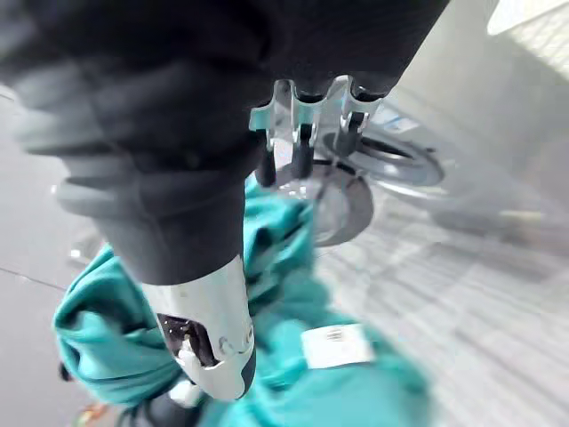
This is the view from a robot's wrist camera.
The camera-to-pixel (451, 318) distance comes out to 828 mm.
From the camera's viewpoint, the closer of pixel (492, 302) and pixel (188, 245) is pixel (188, 245).
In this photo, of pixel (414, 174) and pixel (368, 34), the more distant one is pixel (414, 174).
